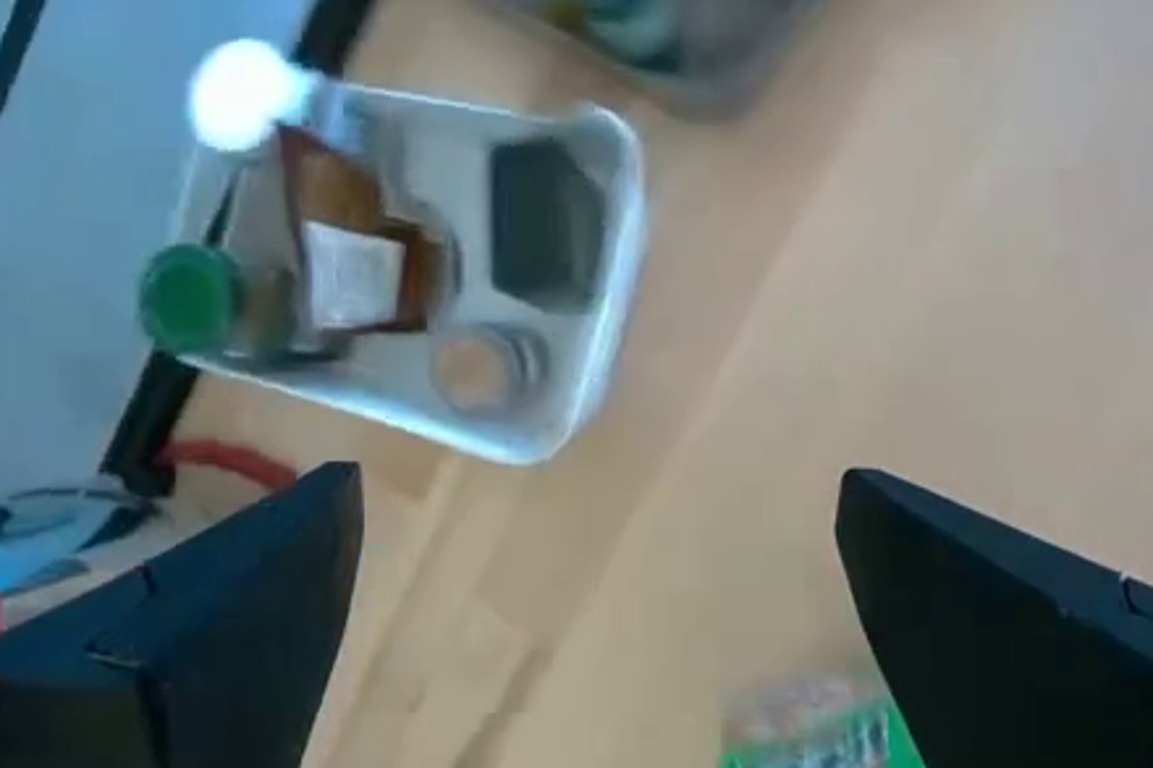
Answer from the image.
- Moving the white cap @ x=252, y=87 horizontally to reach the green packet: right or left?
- Right.
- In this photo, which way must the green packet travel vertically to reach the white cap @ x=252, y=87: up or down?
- Up.
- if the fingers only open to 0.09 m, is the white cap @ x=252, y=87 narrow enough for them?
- Yes.
